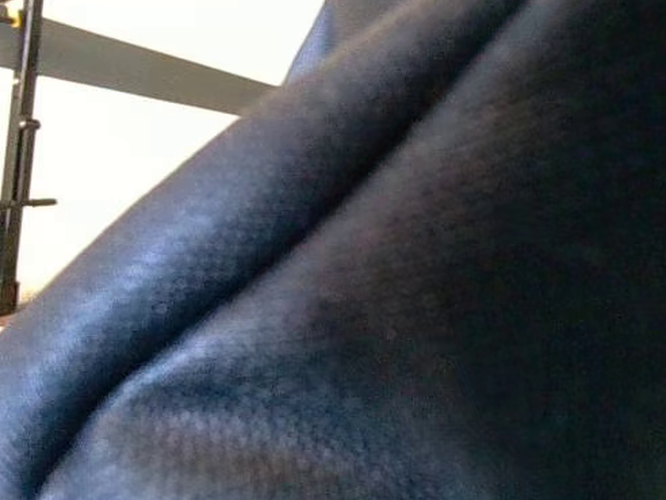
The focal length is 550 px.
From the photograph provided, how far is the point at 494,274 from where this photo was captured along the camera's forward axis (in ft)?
0.192

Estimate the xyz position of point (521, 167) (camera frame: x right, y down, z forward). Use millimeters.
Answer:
(19, -8, 54)

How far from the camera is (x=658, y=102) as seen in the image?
5.2 cm

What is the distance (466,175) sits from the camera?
2.19 inches

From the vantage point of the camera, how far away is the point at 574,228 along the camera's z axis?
0.186ft

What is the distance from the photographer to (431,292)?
2.32 inches

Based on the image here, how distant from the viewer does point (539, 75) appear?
52mm

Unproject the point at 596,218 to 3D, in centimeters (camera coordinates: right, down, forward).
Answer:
(2.8, -0.3, 5.6)

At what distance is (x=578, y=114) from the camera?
2.06 inches

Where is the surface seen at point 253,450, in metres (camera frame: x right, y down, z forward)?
(-0.008, 0.020, 0.058)

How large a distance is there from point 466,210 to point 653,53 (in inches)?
0.92

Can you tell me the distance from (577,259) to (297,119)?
0.034 m

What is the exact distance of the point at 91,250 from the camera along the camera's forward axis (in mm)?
68

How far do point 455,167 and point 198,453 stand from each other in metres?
0.039

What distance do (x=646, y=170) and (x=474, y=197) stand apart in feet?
0.060

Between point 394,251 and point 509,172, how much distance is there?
0.014 metres

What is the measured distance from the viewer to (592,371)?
0.200ft
